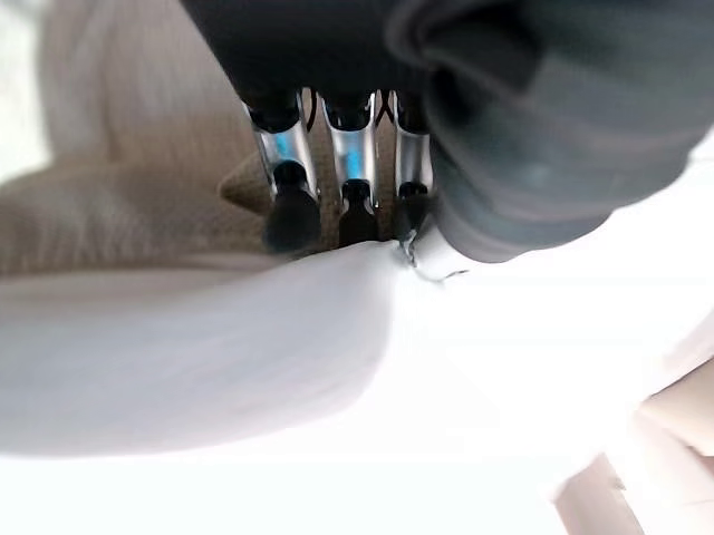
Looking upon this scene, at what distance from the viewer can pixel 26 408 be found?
10.0 centimetres

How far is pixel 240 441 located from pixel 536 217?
0.105 m

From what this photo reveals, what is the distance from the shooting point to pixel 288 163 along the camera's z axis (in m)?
0.110

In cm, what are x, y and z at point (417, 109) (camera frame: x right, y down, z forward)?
(1.5, -5.2, 10.2)

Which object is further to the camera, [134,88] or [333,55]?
[134,88]

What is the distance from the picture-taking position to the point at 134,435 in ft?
0.337

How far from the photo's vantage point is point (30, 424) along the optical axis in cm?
9.9

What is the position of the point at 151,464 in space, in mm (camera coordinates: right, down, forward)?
(-65, 54, 107)

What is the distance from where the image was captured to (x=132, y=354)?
0.346 feet

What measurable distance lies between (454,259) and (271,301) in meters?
0.060

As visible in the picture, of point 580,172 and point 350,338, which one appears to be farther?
point 350,338

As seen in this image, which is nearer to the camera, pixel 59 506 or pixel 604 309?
pixel 59 506

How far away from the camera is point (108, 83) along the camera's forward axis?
152 mm

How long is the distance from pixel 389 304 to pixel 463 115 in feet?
0.230

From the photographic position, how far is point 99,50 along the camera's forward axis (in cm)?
14.9

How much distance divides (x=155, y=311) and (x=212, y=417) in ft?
0.125

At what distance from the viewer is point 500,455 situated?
183 millimetres
